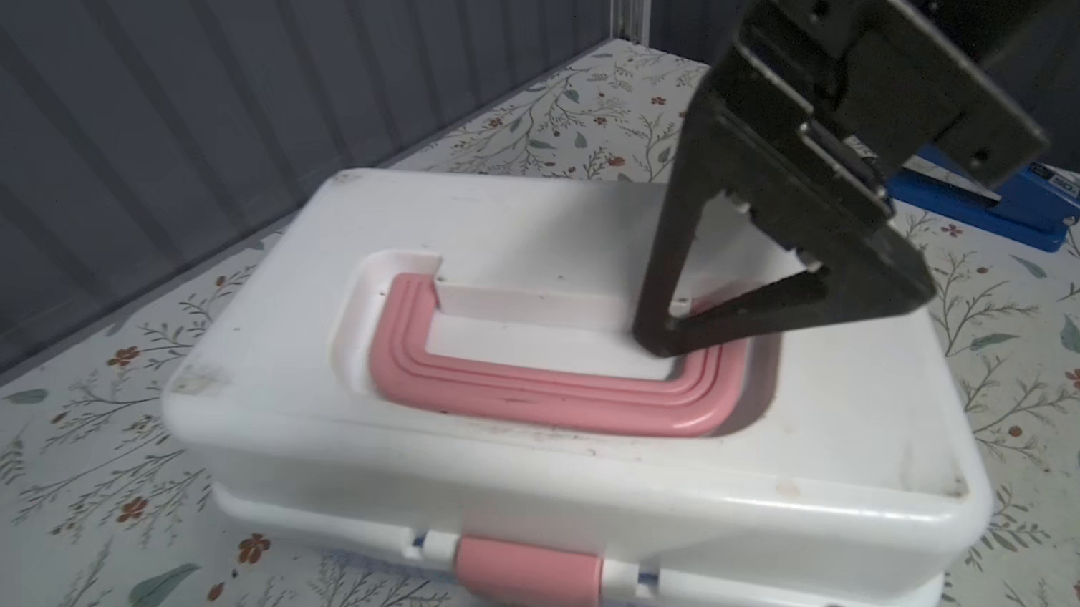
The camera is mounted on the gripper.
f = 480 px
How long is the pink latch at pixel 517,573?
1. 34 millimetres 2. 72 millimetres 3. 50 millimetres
3
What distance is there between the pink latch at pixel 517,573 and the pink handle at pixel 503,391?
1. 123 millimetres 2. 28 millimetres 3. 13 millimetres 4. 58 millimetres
4
